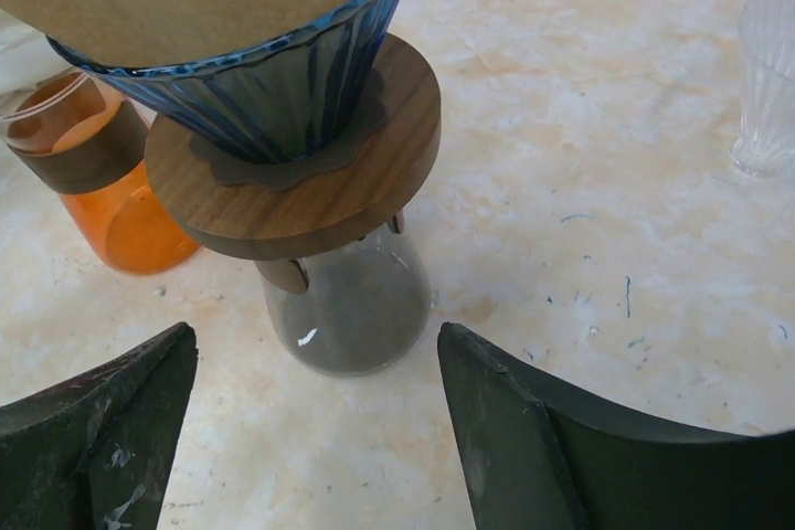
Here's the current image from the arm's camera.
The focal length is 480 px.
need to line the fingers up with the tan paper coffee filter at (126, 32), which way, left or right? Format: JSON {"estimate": "left"}
